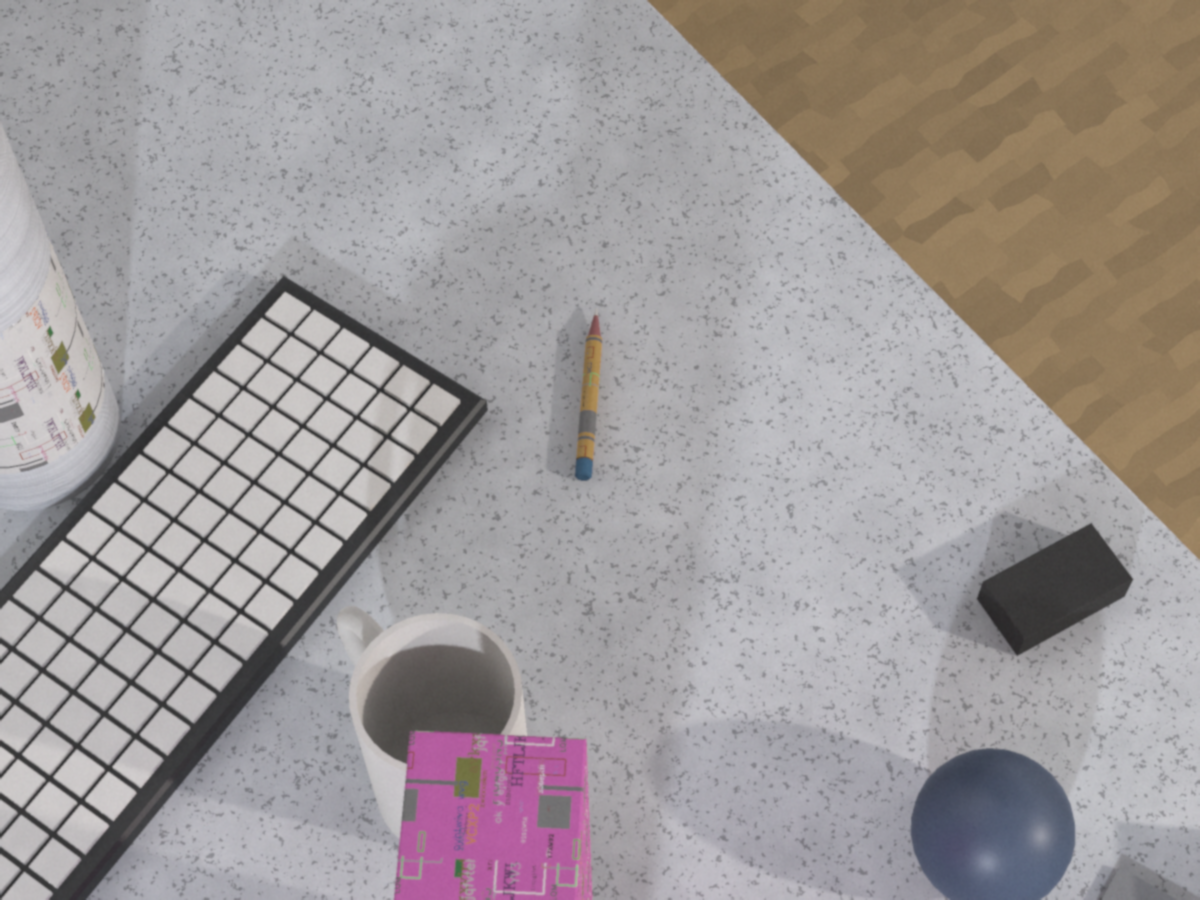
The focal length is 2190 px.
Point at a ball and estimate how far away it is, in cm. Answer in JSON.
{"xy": [993, 827], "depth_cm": 92.7}
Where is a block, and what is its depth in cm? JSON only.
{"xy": [1054, 589], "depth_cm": 103.2}
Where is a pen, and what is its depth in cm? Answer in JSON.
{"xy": [589, 402], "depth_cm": 109.5}
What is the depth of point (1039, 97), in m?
2.080
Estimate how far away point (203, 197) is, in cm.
116.5
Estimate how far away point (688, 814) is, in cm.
100.3
